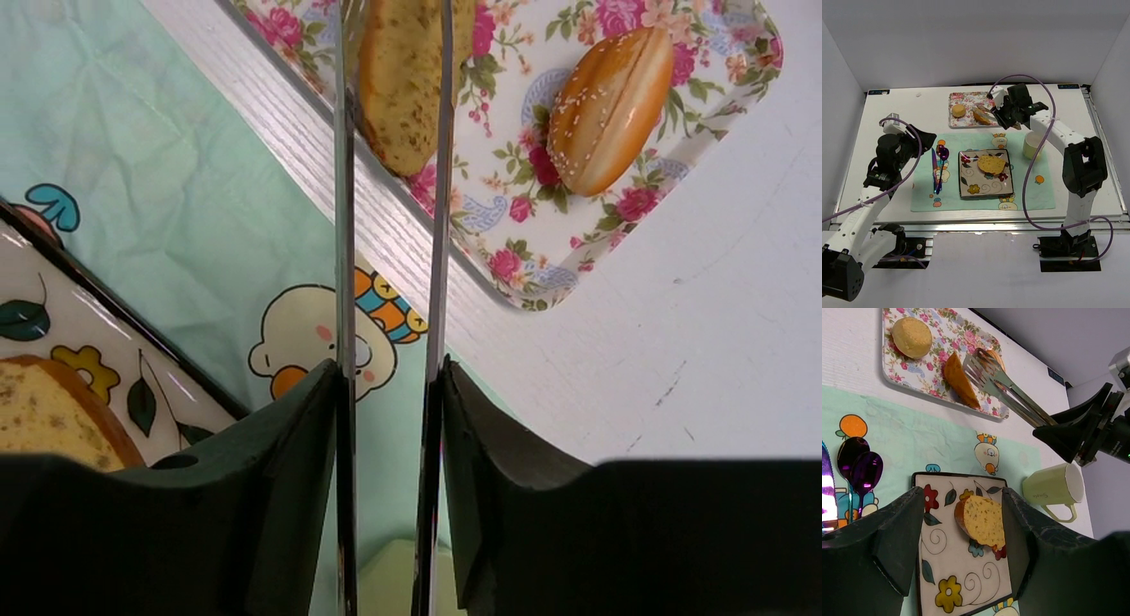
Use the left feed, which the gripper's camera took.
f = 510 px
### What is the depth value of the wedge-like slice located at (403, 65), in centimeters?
21.4 centimeters

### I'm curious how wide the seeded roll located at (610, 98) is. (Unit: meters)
0.046 meters

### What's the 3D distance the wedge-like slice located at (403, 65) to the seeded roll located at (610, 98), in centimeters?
9.4 centimeters

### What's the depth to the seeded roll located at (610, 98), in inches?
8.8 inches

